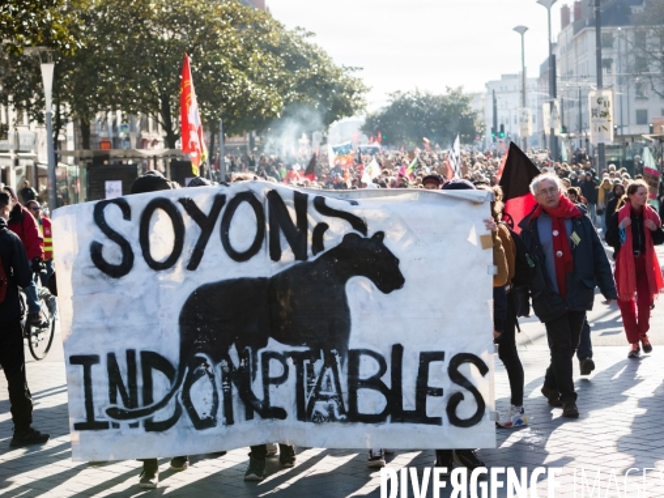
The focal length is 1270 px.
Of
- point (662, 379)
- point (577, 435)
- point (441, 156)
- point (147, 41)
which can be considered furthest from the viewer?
point (441, 156)

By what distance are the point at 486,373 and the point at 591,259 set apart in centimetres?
265

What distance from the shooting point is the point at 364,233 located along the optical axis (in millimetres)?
6934

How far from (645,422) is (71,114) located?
34.7 meters

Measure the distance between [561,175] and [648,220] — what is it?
1723 cm

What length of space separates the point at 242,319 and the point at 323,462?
144cm

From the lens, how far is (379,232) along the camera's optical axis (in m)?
6.93

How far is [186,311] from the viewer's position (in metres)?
6.91

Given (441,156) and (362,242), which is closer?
(362,242)

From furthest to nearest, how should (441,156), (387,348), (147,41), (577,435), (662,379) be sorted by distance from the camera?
(441,156), (147,41), (662,379), (577,435), (387,348)

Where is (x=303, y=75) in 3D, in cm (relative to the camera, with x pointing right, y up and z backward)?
(-162, 1005, -7353)

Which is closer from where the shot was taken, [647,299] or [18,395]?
[18,395]

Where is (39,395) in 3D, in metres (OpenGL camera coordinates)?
(-2.46, -1.23, -10.72)

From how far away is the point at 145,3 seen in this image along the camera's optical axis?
40587 millimetres

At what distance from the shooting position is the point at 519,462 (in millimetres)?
7640

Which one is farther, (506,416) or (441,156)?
(441,156)

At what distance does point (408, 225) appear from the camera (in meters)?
6.92

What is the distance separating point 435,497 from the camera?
22.5 feet

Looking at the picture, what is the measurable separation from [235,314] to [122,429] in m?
0.87

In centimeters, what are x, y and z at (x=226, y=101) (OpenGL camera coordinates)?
(-350, 491, -4232)

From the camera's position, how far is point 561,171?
1146 inches

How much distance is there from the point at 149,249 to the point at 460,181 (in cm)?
200

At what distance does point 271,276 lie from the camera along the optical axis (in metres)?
6.92
